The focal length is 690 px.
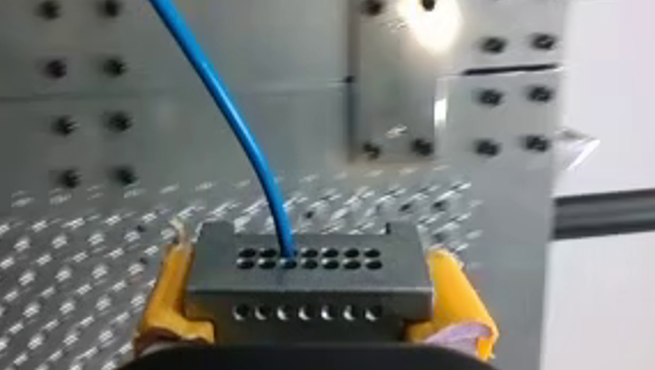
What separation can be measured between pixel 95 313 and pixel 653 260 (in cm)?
37.5

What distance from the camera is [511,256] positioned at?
0.439 m

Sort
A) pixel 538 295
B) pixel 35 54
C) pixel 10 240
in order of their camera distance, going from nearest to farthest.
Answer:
pixel 35 54, pixel 10 240, pixel 538 295

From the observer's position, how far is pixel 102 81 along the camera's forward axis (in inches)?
14.44

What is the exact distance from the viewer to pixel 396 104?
1.296 feet

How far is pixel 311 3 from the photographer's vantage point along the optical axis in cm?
37.4

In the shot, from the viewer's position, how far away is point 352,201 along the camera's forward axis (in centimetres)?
41.1

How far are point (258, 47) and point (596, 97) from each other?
22.3 centimetres

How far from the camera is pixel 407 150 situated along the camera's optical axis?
403 millimetres

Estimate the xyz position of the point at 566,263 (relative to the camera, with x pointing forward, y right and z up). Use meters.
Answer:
(0.483, 0.163, -0.053)

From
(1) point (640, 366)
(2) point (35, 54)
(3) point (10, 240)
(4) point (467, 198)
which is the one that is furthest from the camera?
(1) point (640, 366)

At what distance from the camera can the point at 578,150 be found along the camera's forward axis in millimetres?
447

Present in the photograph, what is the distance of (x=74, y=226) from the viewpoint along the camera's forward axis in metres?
0.387

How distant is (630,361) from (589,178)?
143 mm

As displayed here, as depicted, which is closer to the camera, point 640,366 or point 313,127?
point 313,127

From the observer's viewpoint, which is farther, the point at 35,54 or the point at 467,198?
the point at 467,198

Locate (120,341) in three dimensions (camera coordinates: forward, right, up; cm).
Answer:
(41.2, -12.4, -9.3)

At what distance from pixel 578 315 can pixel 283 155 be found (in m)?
0.247

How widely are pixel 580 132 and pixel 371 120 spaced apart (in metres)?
0.152

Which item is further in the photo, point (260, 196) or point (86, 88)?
point (260, 196)

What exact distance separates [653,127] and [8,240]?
408 millimetres

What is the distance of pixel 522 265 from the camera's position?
442 mm

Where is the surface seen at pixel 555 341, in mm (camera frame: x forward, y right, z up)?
(496, 159, -109)
